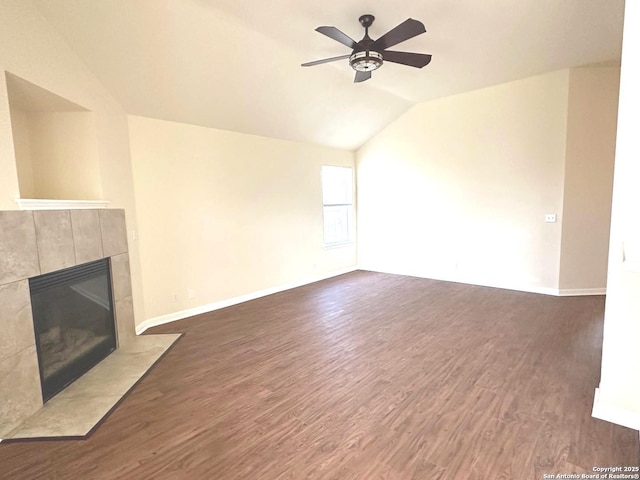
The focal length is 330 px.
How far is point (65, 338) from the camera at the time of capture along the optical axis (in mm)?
2738

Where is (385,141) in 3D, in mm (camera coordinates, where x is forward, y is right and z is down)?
(6410, 1292, -1943)

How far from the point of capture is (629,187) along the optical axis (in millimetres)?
1973

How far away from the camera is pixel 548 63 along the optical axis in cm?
424

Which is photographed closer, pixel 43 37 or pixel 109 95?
pixel 43 37

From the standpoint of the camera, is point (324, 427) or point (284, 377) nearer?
point (324, 427)

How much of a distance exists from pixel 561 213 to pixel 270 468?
5.03 meters

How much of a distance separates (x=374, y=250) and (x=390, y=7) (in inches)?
182

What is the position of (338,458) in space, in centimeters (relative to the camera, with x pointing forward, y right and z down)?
(185, 11, 124)

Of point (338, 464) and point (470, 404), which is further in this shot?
point (470, 404)

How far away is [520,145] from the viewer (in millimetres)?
4930

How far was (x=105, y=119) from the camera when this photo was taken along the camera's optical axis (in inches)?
131

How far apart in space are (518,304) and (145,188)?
5094 millimetres

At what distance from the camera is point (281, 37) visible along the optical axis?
3.39 meters

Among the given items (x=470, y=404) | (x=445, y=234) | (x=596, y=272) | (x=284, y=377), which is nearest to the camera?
(x=470, y=404)

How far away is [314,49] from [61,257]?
10.5ft

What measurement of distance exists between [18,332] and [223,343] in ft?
5.53

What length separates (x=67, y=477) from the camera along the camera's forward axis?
1.77 m

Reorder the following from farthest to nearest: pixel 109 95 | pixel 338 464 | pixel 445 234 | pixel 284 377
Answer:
pixel 445 234
pixel 109 95
pixel 284 377
pixel 338 464

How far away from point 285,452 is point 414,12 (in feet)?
12.2

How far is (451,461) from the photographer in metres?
1.81

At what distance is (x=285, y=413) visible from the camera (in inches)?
89.3

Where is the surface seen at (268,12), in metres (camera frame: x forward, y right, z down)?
(2.97, -0.47, -2.08)
